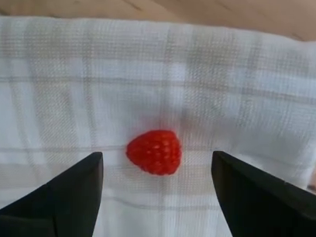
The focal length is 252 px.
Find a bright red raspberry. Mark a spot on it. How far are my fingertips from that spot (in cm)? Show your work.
Where the fingertips would meet: pixel (161, 162), depth ≈ 10.9 cm
Bright red raspberry: pixel (154, 152), depth ≈ 12.5 cm
Forward = object depth - fingertip depth = 12.5 - 10.9 = 1.6 cm
Right of the fingertips ≈ -0.2 cm
Down from the fingertips ≈ -0.2 cm
Straight-line distance = √(forward² + right² + down²) = √(1.6² + (-0.2)² + (-0.2)²) = 1.6 cm
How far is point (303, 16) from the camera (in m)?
0.127
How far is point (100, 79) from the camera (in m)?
0.122
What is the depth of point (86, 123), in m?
0.132
